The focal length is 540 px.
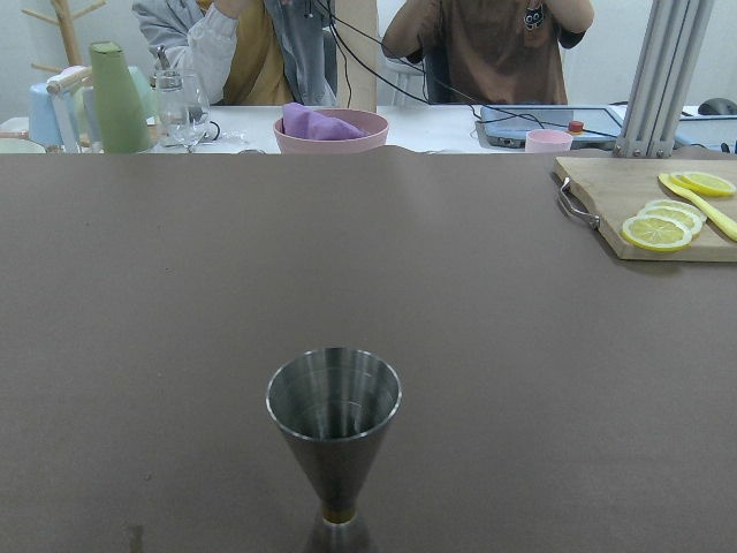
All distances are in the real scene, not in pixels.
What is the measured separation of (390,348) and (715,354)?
9.20 inches

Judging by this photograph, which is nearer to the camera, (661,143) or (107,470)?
(107,470)

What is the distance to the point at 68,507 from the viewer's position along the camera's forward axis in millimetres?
278

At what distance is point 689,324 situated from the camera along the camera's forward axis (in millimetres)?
415

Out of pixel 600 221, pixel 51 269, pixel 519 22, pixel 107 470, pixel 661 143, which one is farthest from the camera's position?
pixel 519 22

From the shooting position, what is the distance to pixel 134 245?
0.52 metres

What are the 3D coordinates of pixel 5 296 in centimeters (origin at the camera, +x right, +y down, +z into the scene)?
(-30.5, 1.4, 44.7)

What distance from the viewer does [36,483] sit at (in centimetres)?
29.0

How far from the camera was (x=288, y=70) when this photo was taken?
5.215 feet

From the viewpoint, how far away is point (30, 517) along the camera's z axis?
273 mm

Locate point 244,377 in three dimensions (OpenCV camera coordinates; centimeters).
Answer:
(-8.5, 6.6, 36.4)

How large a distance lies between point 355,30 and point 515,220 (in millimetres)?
837

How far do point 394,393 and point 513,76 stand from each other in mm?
1579

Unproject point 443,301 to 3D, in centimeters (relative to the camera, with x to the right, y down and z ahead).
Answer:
(6.2, 1.8, 44.1)

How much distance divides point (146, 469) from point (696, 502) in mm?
297

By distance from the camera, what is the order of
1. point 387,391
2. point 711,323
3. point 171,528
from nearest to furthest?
point 387,391, point 171,528, point 711,323

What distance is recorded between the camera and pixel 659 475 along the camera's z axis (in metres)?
0.30

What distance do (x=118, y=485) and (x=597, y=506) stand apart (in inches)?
10.06

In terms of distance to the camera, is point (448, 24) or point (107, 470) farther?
point (448, 24)

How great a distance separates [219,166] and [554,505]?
586 mm

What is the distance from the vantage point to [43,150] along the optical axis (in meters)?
0.89

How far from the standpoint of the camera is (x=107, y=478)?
0.29 meters

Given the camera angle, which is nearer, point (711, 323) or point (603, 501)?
point (603, 501)
